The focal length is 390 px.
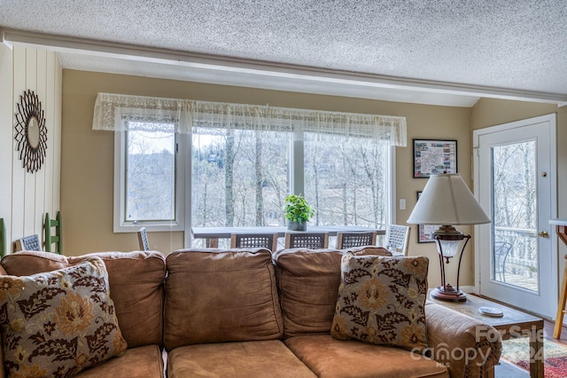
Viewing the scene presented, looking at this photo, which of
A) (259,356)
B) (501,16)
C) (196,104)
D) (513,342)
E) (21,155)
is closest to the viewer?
(259,356)

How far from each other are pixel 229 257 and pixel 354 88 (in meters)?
3.02

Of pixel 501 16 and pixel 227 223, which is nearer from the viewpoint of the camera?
pixel 501 16

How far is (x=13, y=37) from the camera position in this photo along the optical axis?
2.38 m

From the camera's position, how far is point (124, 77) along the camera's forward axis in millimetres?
3877

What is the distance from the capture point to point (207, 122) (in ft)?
13.3

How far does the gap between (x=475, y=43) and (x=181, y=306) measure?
96.2 inches

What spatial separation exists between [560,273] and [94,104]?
16.0 ft

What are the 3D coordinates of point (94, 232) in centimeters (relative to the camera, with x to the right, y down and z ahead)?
(-181, 41, 379)

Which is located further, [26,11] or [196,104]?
[196,104]

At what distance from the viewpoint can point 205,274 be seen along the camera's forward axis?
82.6 inches

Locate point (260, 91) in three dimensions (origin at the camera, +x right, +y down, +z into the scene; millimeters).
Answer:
(-246, -1055, 4293)

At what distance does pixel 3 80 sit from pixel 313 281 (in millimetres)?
2182

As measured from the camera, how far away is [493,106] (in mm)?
4734

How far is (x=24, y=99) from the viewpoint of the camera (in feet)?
8.77

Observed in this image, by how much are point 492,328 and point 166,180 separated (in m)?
3.13

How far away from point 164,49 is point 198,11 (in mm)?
679

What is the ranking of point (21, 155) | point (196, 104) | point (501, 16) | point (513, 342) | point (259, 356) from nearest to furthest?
1. point (259, 356)
2. point (501, 16)
3. point (21, 155)
4. point (513, 342)
5. point (196, 104)

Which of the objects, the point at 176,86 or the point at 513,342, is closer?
the point at 513,342

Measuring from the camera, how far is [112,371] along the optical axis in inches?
64.7

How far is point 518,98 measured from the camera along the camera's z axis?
3.83 meters

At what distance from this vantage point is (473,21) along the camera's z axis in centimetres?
226

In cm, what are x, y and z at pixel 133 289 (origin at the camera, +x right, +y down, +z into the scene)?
(-76, 51, 200)
